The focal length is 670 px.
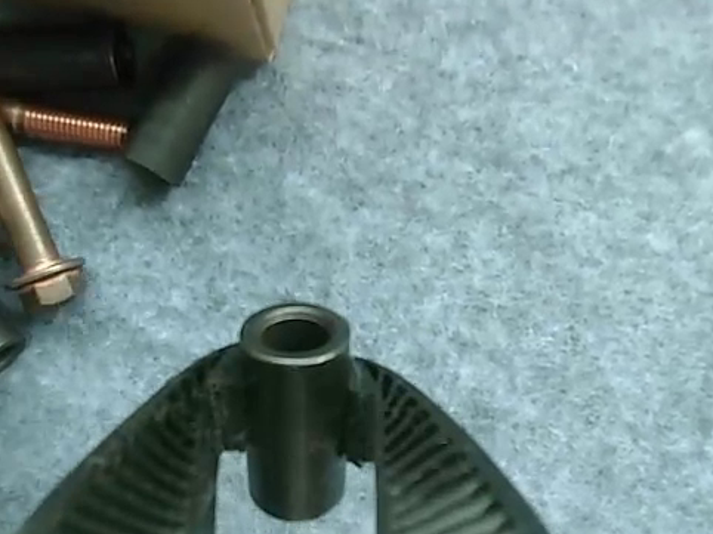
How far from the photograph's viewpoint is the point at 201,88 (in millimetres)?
170

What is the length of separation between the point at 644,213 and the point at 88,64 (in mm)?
151

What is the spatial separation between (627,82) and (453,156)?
0.052m

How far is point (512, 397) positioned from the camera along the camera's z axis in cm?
17.9

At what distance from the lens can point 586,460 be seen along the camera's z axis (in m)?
0.179

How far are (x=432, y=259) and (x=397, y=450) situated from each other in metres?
0.085

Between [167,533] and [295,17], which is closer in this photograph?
[167,533]

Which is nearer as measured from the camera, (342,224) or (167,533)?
(167,533)

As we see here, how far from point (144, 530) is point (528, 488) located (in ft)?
0.398

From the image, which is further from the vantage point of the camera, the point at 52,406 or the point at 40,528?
the point at 52,406

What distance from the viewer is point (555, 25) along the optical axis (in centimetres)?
18.4

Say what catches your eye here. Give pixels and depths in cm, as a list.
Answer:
- upright sleeve [293, 443]: 11.5 cm

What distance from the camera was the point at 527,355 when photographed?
0.588 feet

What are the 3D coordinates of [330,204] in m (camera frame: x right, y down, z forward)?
(-0.007, -0.017, 0.181)

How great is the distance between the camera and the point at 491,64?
0.600ft

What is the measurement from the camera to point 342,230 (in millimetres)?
181

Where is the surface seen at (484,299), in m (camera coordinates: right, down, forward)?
(0.034, 0.009, 0.180)

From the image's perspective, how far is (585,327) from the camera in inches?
7.07
